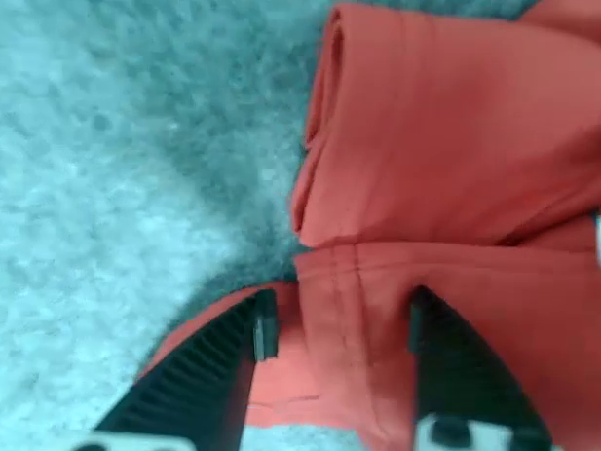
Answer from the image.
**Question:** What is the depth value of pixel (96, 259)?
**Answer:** 144 millimeters.

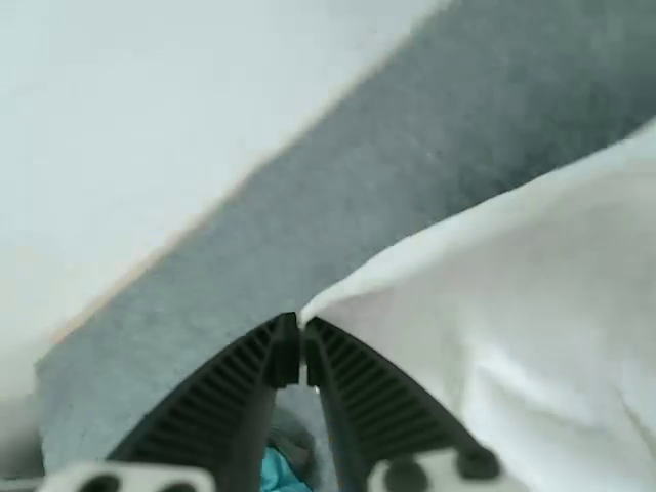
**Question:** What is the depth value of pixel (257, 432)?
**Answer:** 100 millimeters.

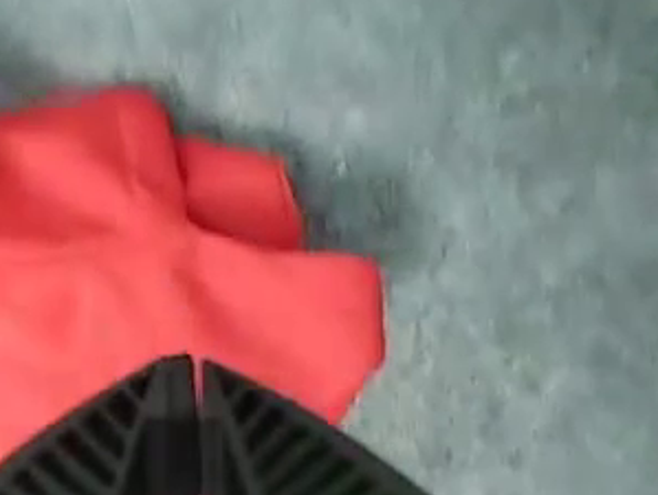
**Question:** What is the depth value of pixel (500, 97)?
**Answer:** 231 millimeters.

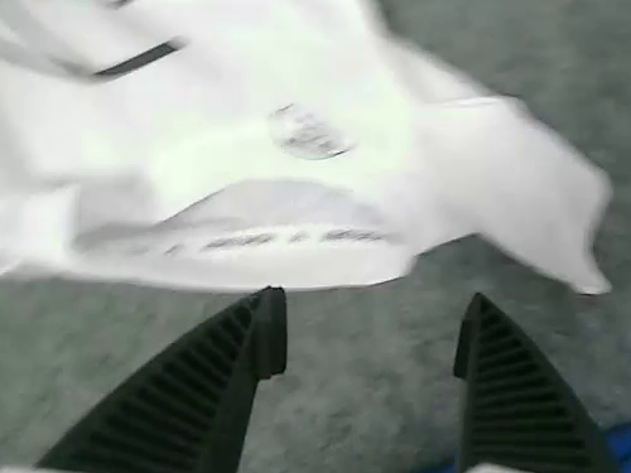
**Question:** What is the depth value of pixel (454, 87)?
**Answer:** 243 millimeters.

